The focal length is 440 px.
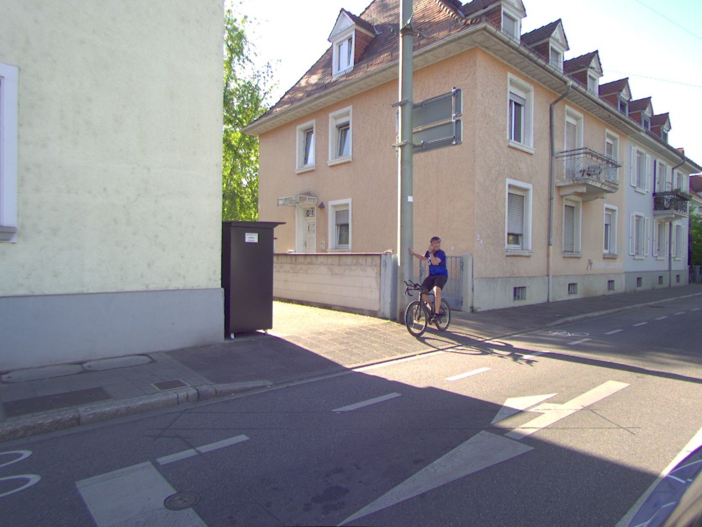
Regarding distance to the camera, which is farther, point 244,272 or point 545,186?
point 545,186

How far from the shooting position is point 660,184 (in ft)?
79.3

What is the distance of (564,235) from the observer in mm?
16304

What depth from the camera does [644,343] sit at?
331 inches

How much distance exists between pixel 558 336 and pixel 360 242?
7.90 meters

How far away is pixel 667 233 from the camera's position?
25772 mm

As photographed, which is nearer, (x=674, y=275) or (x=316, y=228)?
(x=316, y=228)

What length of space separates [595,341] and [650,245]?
60.3 feet

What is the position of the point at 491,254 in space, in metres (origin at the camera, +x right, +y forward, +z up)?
(4.04, 12.83, 0.24)

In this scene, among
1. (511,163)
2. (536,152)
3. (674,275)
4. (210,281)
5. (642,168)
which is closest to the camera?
(210,281)

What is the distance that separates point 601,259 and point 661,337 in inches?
419

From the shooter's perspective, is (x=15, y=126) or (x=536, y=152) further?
(x=536, y=152)

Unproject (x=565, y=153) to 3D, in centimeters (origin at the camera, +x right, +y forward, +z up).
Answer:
(772, 1612, 382)

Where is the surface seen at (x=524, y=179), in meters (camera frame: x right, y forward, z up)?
(5.52, 14.13, 2.56)

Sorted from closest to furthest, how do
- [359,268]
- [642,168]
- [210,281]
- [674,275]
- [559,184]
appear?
[210,281] < [359,268] < [559,184] < [642,168] < [674,275]

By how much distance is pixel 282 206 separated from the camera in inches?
759

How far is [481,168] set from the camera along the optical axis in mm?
12438

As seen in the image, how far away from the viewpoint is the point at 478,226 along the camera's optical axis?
12.4 m

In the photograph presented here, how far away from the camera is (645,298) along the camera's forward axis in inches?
674

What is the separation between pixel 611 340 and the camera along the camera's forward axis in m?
8.67

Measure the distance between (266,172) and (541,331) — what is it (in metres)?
14.4

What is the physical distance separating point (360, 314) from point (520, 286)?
22.1ft

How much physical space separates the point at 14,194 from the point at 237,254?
314 centimetres
